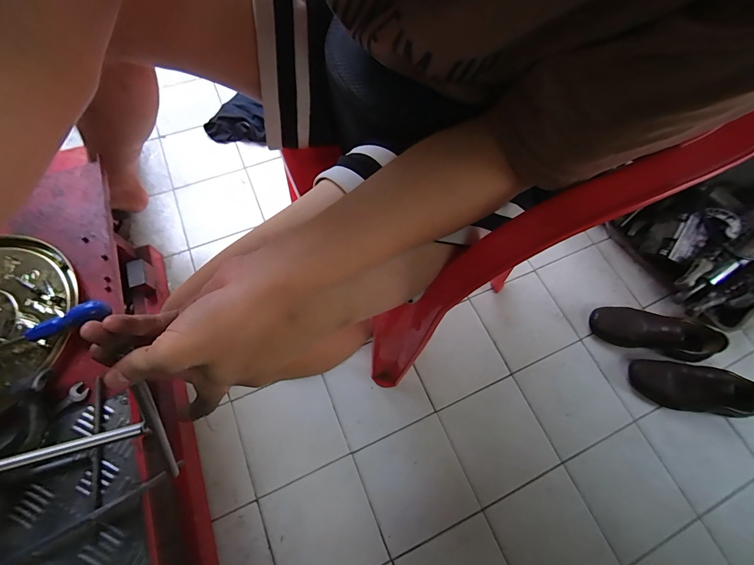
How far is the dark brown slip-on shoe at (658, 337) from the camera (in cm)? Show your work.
Edges: (588, 318), (724, 349)
True size parallel to the image plane ≈ 33.5 cm
Size in pixels = √((724 − 588)² + (349 − 318)²) = 139 px
Focal length ≈ 340 px
Depth = focal length × true size ÷ size in pixels = 340 × 33.5 ÷ 139 = 81.9 cm
